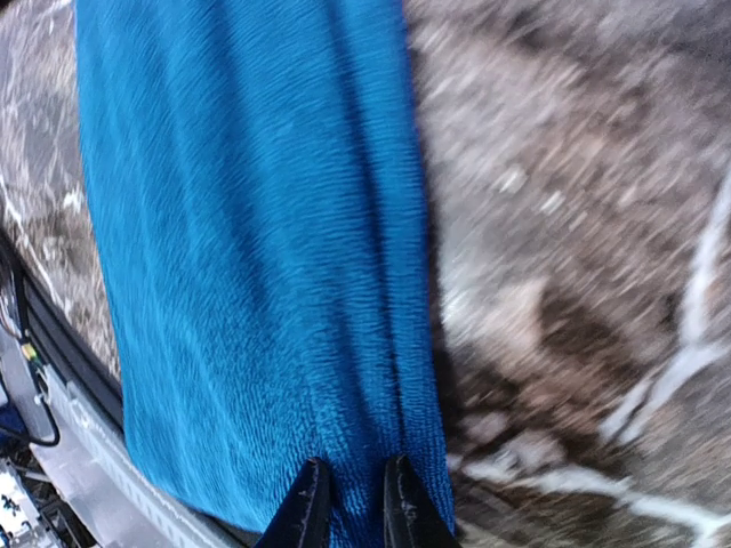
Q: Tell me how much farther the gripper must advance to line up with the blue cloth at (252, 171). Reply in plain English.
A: Approximately 0.031 m.
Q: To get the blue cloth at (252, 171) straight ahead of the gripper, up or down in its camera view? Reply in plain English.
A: The answer is up.
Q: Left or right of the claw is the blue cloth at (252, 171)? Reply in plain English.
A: Left, I think.
